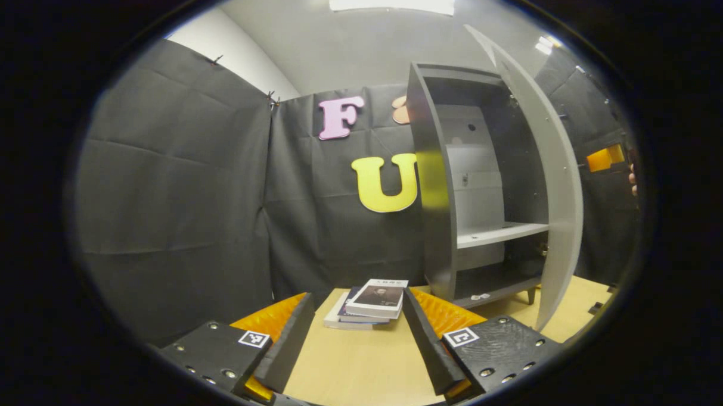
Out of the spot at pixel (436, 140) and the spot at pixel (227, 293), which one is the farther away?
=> spot at pixel (227, 293)
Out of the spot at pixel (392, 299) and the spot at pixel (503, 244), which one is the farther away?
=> spot at pixel (503, 244)
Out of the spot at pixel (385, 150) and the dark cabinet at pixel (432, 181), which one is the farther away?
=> spot at pixel (385, 150)
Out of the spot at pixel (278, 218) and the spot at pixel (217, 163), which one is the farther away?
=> spot at pixel (278, 218)
